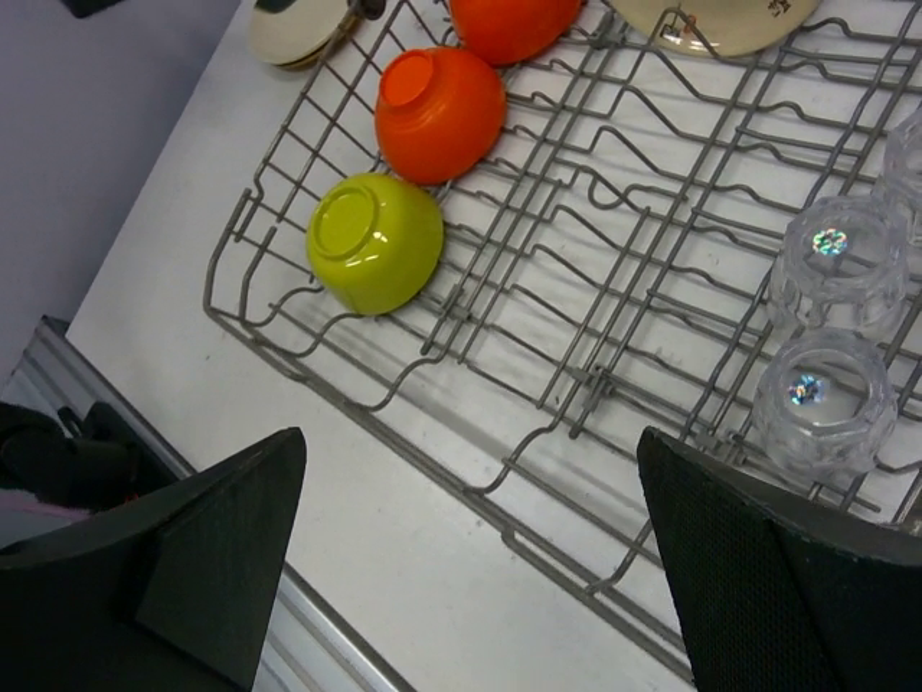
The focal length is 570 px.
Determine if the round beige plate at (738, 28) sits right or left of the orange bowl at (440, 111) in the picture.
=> right
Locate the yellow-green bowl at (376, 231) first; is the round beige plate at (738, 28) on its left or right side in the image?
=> right
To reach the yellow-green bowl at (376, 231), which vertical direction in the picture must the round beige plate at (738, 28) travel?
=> down
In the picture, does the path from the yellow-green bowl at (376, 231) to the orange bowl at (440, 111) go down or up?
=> up
